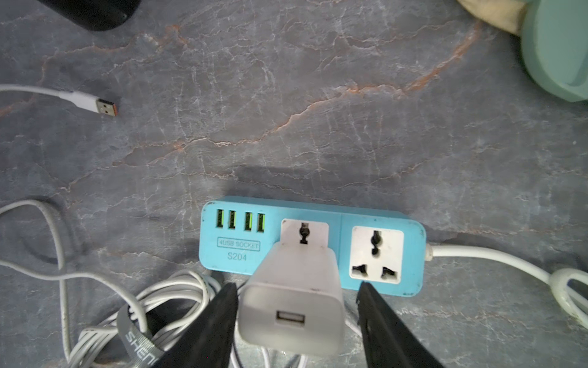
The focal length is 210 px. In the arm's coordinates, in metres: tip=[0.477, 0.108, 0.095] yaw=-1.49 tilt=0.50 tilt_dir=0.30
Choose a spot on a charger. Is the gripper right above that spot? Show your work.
Charger: at (291, 317)
Going straight down, the gripper lands at: (295, 298)
Gap right in the picture ≈ 0.000 m
Gap up in the picture ≈ -0.001 m
Picture right, in the arm's axes = (cos(yaw), sin(yaw)) = (cos(-1.49), sin(-1.49)) = (0.081, -0.997)
Picture up, in the arm's axes = (-sin(yaw), cos(yaw)) = (0.997, 0.081)
Move = gap right × picture right + gap up × picture up = 0.000 × (0.081, -0.997) + (-0.001) × (0.997, 0.081) = (-0.001, 0.000) m
Goal = tip + move = (0.477, 0.108) + (-0.001, 0.000) = (0.476, 0.108) m
Distance to move = √((-0.001)² + 0.000²) = 0.001 m
Lined up (within 0.02 m)? 0.001 < 0.02, so yes
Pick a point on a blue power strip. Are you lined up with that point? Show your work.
Blue power strip: at (242, 221)
Going straight down, the gripper lands at: (295, 298)
Gap right in the picture ≈ -0.045 m
Gap up in the picture ≈ 0.024 m
Picture right, in the arm's axes = (cos(yaw), sin(yaw)) = (cos(-1.49), sin(-1.49)) = (0.081, -0.997)
Picture up, in the arm's axes = (-sin(yaw), cos(yaw)) = (0.997, 0.081)
Move = gap right × picture right + gap up × picture up = -0.045 × (0.081, -0.997) + 0.024 × (0.997, 0.081) = (0.020, 0.047) m
Goal = tip + move = (0.477, 0.108) + (0.020, 0.047) = (0.497, 0.155) m
Distance to move = √(0.020² + 0.047²) = 0.051 m
Lined up (within 0.02 m)? 0.051 ≥ 0.02, so no
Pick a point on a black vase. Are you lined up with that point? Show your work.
Black vase: at (95, 14)
Going straight down, the gripper lands at: (295, 298)
Gap right in the picture ≈ -0.184 m
Gap up in the picture ≈ 0.185 m
Picture right, in the arm's axes = (cos(yaw), sin(yaw)) = (cos(-1.49), sin(-1.49)) = (0.081, -0.997)
Picture up, in the arm's axes = (-sin(yaw), cos(yaw)) = (0.997, 0.081)
Move = gap right × picture right + gap up × picture up = -0.184 × (0.081, -0.997) + 0.185 × (0.997, 0.081) = (0.170, 0.198) m
Goal = tip + move = (0.477, 0.108) + (0.170, 0.198) = (0.647, 0.306) m
Distance to move = √(0.170² + 0.198²) = 0.261 m
Lined up (within 0.02 m)? 0.261 ≥ 0.02, so no
